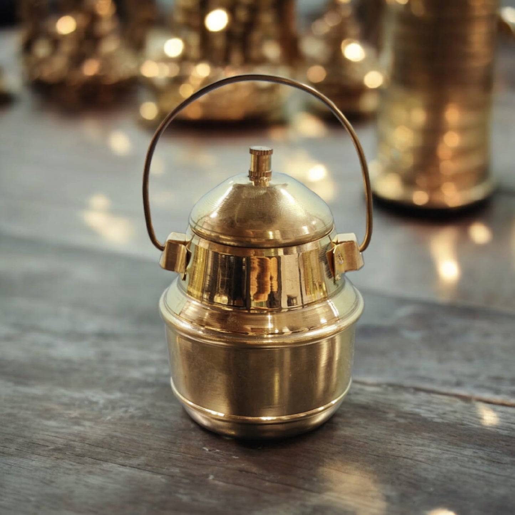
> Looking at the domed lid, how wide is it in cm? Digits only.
4.8
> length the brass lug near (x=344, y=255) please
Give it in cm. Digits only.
1.8
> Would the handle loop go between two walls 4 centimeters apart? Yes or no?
no
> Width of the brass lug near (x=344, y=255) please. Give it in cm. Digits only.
1.3
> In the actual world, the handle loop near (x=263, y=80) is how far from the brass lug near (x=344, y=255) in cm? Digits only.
6.9
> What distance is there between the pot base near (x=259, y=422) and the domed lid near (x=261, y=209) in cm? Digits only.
7.6
